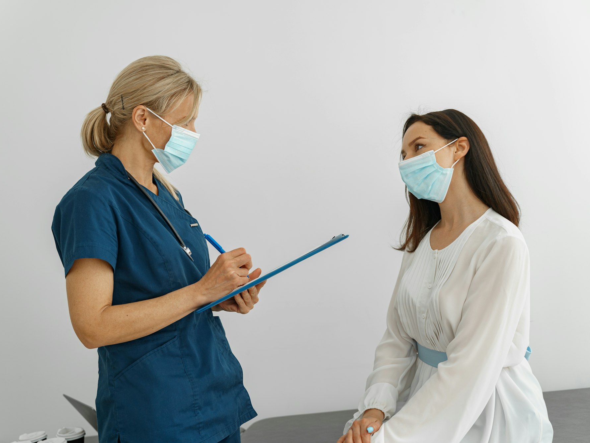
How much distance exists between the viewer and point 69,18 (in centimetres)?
258

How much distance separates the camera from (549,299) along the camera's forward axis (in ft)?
9.29

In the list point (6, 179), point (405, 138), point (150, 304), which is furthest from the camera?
point (6, 179)

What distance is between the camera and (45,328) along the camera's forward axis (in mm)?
2618

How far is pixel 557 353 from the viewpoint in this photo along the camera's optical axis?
2.86m

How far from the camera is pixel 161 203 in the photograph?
145 centimetres

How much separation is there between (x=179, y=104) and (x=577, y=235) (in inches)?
99.7

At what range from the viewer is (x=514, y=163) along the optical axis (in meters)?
2.77

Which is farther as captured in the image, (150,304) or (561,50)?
(561,50)

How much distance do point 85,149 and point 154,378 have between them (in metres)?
0.72

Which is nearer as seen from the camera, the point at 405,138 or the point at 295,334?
the point at 405,138

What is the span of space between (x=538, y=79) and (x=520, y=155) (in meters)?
0.46

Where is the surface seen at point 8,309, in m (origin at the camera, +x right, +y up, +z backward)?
(-1.65, -0.50, -2.60)

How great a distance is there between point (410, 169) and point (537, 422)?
2.80ft

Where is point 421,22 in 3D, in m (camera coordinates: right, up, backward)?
(0.74, 1.17, -2.72)

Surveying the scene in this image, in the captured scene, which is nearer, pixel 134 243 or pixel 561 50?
pixel 134 243

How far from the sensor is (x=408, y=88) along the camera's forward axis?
271 centimetres

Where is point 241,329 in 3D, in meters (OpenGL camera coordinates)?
(-0.32, -0.64, -2.73)

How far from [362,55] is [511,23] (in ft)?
2.97

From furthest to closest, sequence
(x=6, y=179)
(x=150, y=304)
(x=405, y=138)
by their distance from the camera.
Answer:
1. (x=6, y=179)
2. (x=405, y=138)
3. (x=150, y=304)

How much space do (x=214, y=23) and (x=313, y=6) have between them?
1.91 feet

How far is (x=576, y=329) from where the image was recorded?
285 cm

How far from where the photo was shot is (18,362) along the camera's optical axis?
263 centimetres
